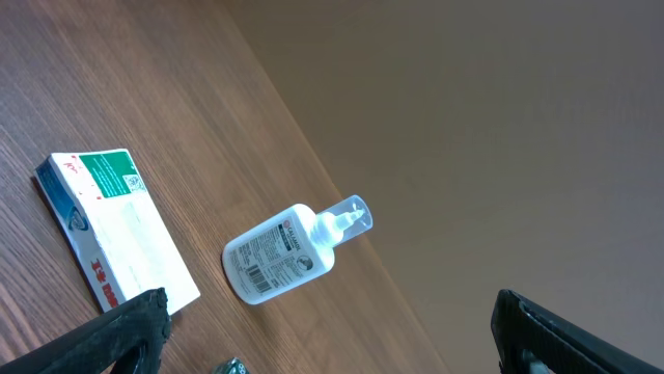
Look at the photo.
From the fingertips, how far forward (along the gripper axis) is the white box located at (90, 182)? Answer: 11.8 cm more.
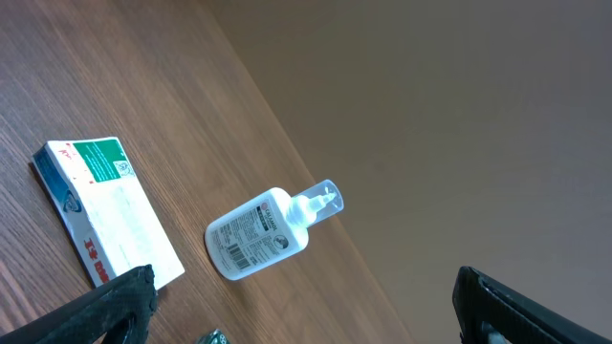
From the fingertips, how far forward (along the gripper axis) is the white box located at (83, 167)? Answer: 11.8 cm more.
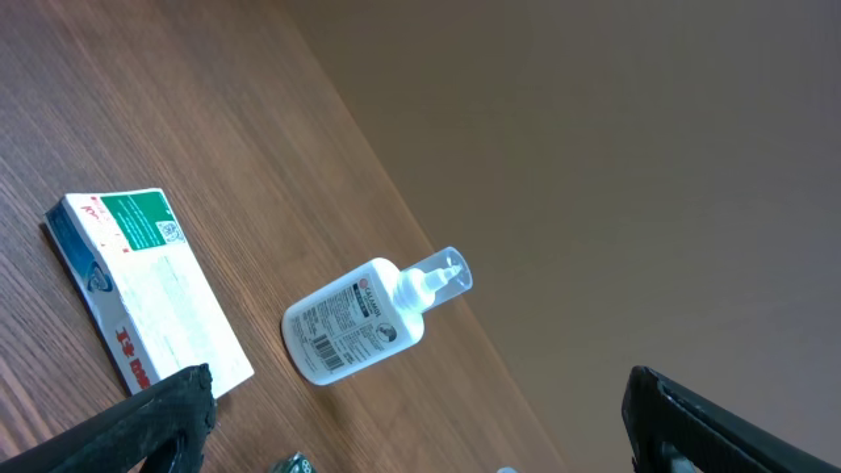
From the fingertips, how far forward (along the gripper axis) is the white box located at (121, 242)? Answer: 11.5 cm more.
